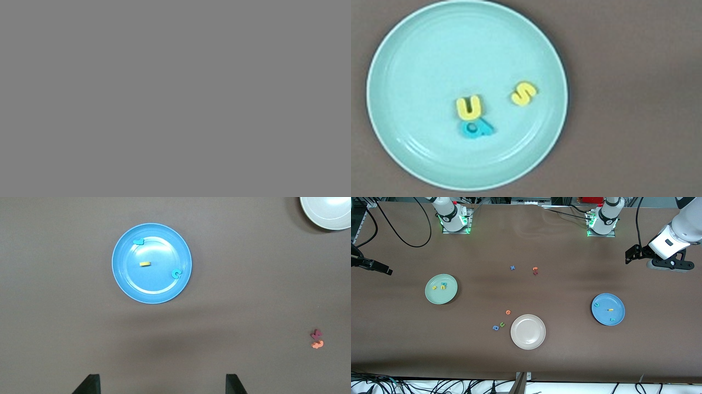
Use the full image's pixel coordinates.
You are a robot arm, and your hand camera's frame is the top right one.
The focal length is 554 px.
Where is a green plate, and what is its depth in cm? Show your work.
Location: (411, 75)
Endpoints: (366, 94), (568, 94)
Apparent size = 568 − 366 = 202 px
True size ≈ 19.9 cm
Depth = focal length × true size ÷ apparent size = 554 × 19.9 ÷ 202 = 54.6 cm
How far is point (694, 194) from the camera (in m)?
0.587
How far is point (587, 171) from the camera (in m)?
0.584
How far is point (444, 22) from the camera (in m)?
0.545
